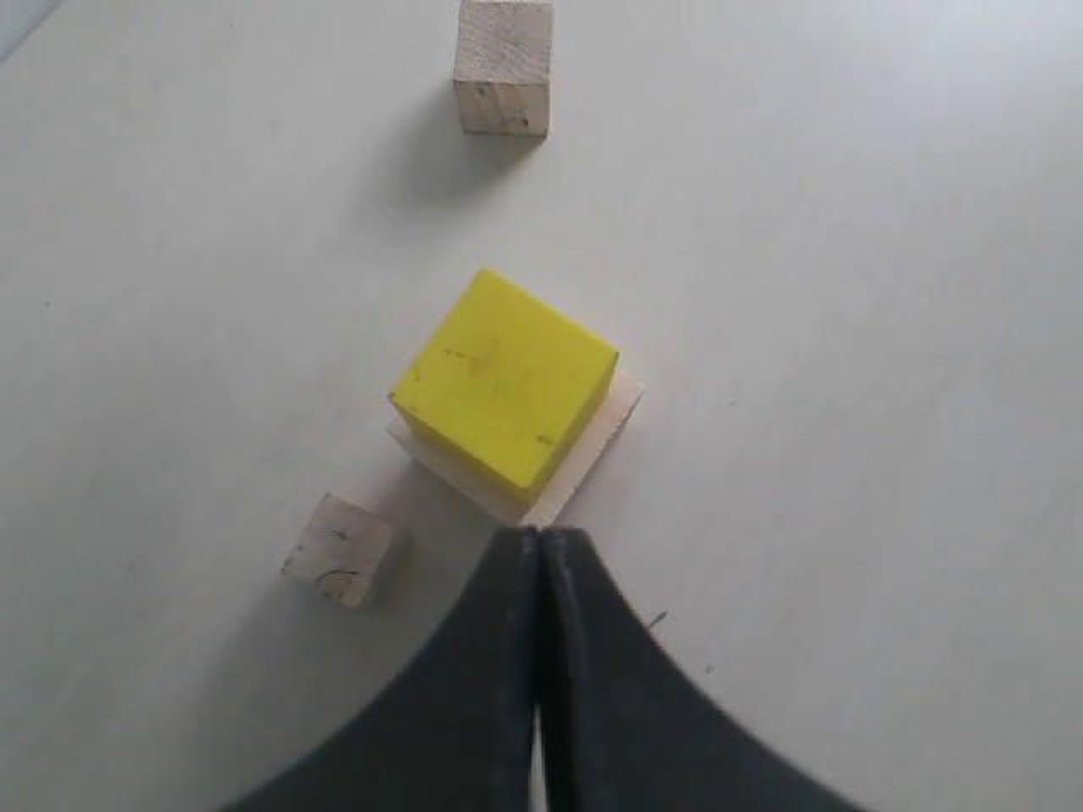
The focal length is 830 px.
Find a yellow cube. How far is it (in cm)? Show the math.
Position in the image: (510, 379)
Endpoints: (458, 454), (554, 310)
Size in the image = √((554 − 458)² + (454 − 310)²) = 173 px
Physical size ≈ 6.1 cm
Distance = focal length × physical size / size in the image = 830 × 6.1 / 173 = 29.3 cm
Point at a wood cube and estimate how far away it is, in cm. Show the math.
Position in the image: (505, 34)
Endpoints: (456, 65), (549, 68)
Size in the image = √((549 − 456)² + (68 − 65)²) = 93 px
Physical size ≈ 4.7 cm
Distance = focal length × physical size / size in the image = 830 × 4.7 / 93 = 41.9 cm
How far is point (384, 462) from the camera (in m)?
0.42
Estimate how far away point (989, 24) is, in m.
0.49
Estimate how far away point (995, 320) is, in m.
0.44
